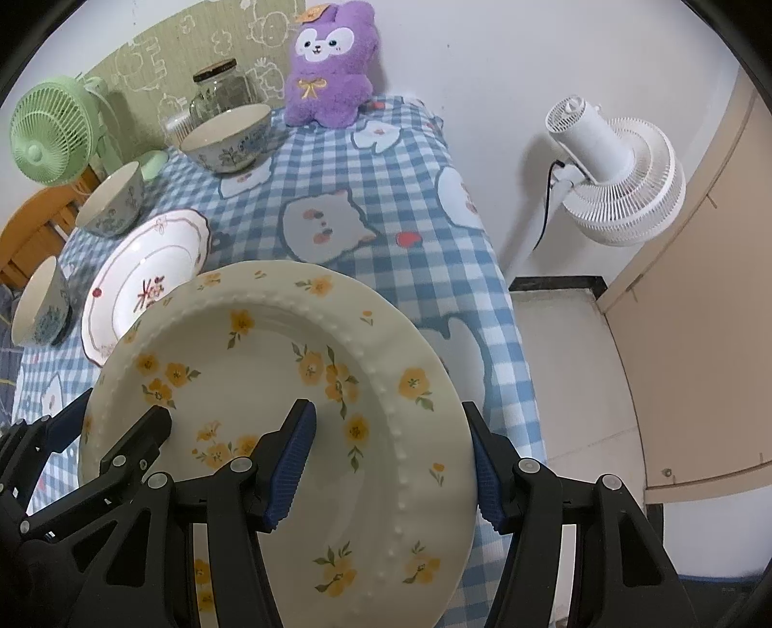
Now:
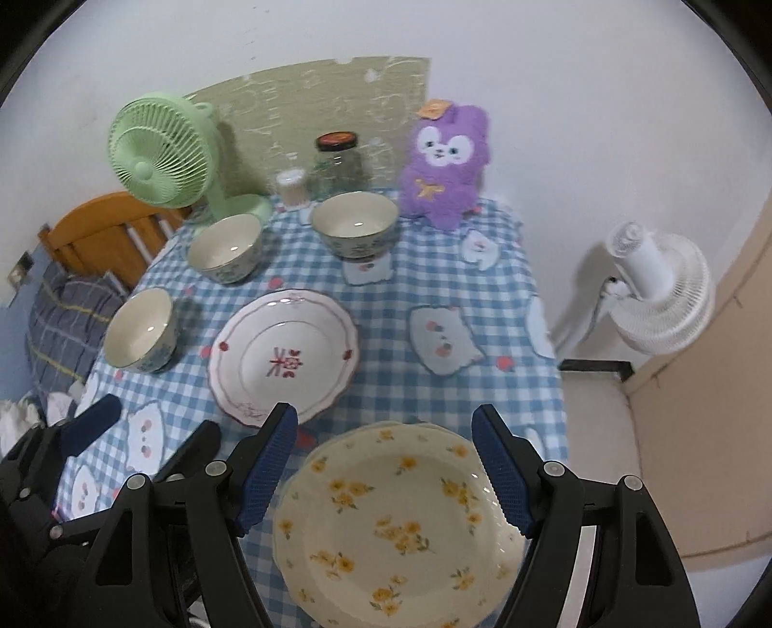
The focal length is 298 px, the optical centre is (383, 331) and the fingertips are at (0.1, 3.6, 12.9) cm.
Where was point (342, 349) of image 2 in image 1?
[195, 257]
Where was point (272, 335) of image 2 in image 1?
[142, 269]
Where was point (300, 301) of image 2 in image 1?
[165, 224]
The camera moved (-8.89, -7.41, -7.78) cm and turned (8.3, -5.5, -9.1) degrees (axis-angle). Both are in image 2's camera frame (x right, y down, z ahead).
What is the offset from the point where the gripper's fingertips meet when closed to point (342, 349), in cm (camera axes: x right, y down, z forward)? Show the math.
In image 1: (195, 257)
Lens distortion: too large to triangulate
Depth ≈ 31.7 cm
Right of the camera = (x - centre x) × depth / focal length = (342 - 383) × 31.7 / 298 = -4.4 cm
Down from the camera = (y - centre y) × depth / focal length = (349 - 331) × 31.7 / 298 = 1.9 cm
From the fingertips = (right, down, depth) - fingertips = (-4.4, 1.9, 31.7) - (0.1, 3.6, 12.9) = (-4.5, -1.7, 18.8) cm
Between the fingers? no
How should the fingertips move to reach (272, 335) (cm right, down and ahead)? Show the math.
In image 1: (142, 269)
Lens distortion: too large to triangulate
Depth ≈ 35.1 cm
Right of the camera ≈ -13.8 cm
Down from the camera ≈ 0.5 cm
From the fingertips = (right, down, depth) - fingertips = (-13.8, 0.5, 35.1) - (0.1, 3.6, 12.9) = (-13.9, -3.1, 22.2) cm
Between the fingers? no
